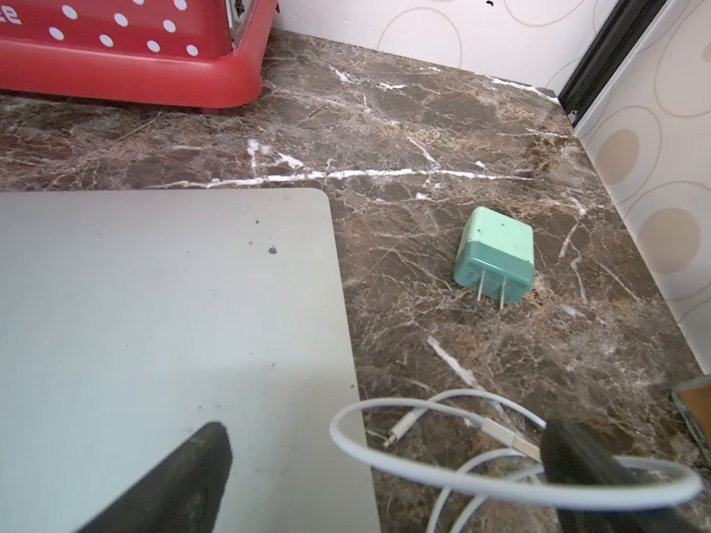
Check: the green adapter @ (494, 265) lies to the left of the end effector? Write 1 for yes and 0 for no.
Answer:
0
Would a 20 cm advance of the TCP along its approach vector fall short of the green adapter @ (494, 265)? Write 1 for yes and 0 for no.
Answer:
0
